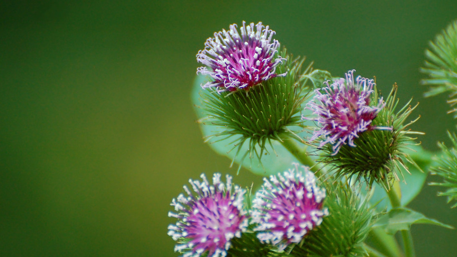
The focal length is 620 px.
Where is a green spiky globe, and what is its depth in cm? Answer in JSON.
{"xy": [259, 109], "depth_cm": 13.9}
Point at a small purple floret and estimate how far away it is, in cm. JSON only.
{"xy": [207, 218], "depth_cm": 12.5}
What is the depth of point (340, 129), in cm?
12.7
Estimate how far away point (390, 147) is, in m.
0.13
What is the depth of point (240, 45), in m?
0.14
